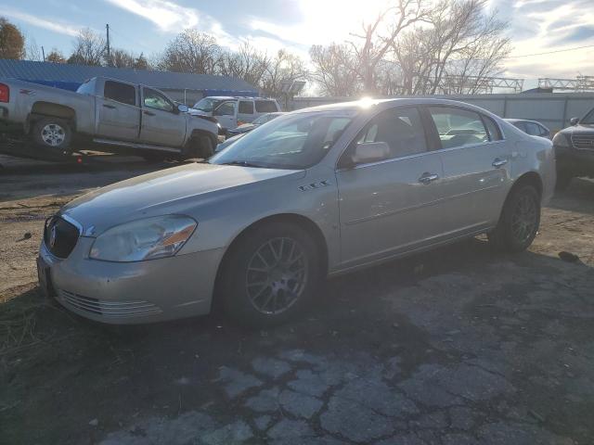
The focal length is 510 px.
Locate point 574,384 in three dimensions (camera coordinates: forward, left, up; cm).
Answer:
(280, -152, -89)

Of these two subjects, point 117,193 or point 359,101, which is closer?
point 117,193

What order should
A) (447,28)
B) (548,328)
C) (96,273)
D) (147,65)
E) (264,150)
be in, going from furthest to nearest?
1. (147,65)
2. (447,28)
3. (264,150)
4. (548,328)
5. (96,273)

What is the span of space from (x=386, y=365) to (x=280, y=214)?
1162 mm

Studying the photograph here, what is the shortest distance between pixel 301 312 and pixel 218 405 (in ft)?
3.75

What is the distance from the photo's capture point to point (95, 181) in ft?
32.9

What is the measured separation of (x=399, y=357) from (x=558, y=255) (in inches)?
117

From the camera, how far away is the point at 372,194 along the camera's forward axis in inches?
151

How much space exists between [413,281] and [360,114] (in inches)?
59.1

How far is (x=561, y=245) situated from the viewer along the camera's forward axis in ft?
18.5

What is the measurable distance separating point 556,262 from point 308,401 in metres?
3.42

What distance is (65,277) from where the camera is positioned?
3.09 meters

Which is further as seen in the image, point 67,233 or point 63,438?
point 67,233

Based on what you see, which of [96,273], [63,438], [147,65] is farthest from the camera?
[147,65]

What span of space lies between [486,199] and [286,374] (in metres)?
2.79

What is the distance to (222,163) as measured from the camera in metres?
4.25

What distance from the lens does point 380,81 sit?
47.9m

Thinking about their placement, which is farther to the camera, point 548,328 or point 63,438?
point 548,328

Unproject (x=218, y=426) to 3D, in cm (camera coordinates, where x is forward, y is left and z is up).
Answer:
(243, 37, -97)

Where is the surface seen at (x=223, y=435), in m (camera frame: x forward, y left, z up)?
(2.37, 0.34, -0.99)

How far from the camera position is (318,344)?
327 centimetres

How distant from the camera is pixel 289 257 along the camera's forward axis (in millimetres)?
3475

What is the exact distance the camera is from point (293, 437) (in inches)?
92.8
